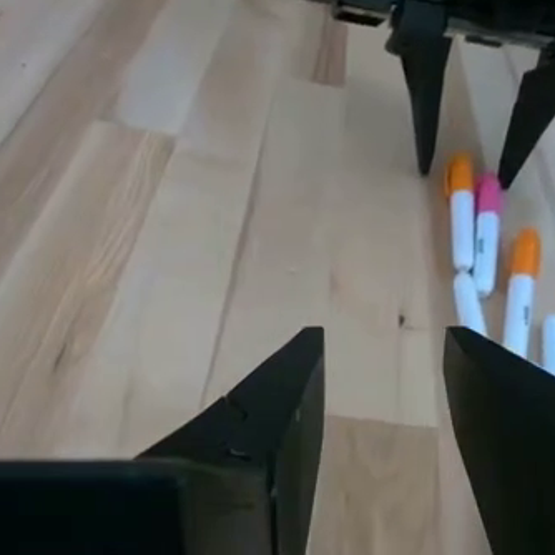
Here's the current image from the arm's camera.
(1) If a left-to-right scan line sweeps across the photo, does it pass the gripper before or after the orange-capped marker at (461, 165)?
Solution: Before
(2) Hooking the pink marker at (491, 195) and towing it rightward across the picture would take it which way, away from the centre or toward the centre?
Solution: Away from the centre
